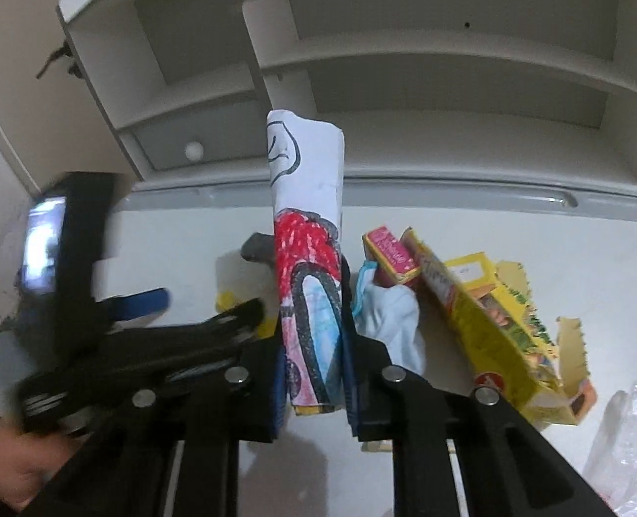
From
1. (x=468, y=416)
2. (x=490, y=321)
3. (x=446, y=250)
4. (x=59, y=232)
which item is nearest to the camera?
(x=468, y=416)

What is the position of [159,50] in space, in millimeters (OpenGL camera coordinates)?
(-264, 343, -364)

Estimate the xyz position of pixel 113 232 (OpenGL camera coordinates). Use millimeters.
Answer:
(-281, 33, -347)

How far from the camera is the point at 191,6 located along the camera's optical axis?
0.30 metres

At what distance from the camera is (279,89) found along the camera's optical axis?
0.968 ft

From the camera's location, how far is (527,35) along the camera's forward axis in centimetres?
24.1

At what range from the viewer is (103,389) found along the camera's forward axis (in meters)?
0.10

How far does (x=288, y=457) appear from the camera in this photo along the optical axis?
0.15 m

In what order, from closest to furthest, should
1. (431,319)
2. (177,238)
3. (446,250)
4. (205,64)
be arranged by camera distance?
(431,319) < (446,250) < (177,238) < (205,64)

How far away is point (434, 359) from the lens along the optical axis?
0.17 metres

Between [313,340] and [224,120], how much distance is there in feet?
1.02

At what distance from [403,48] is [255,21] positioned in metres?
0.14

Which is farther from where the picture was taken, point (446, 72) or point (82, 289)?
point (446, 72)

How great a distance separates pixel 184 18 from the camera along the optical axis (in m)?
0.32

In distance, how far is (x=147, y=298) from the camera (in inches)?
8.59

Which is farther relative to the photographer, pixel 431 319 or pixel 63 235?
pixel 431 319

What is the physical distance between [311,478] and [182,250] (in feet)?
0.80

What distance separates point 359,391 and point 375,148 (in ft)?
1.01

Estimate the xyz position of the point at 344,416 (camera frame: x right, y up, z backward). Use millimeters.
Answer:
(16, -96, -167)

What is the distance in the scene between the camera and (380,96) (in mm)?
380

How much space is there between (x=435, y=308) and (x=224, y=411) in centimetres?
16.6

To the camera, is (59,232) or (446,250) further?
(446,250)

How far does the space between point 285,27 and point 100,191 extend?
0.32 metres
